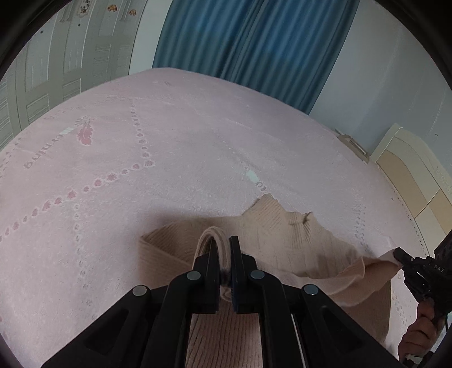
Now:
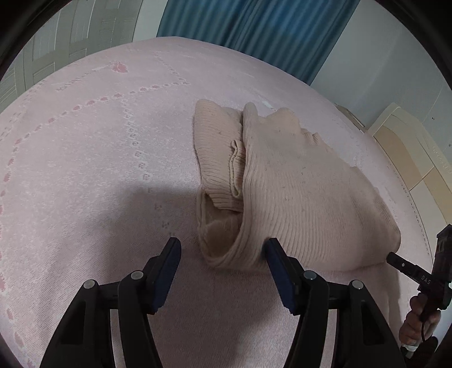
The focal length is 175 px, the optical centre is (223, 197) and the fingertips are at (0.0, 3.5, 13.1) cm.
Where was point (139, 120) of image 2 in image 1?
[88, 246]
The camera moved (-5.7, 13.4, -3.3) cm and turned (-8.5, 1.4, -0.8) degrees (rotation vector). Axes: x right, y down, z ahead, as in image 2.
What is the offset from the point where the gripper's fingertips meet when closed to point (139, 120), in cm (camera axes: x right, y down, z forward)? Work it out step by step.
Same point in image 1: (88, 246)
Lens distortion: too large to triangulate
Depth ≈ 19.1 cm
Right of the camera ≈ -10.9 cm
Down from the camera ≈ -9.9 cm
From the fingertips = (right, down, depth) - fingertips = (-10.9, -9.9, 19.1) - (0.0, 3.5, 13.1) = (-10.9, -13.4, 6.0) cm
Is that point where the fingertips would close? no
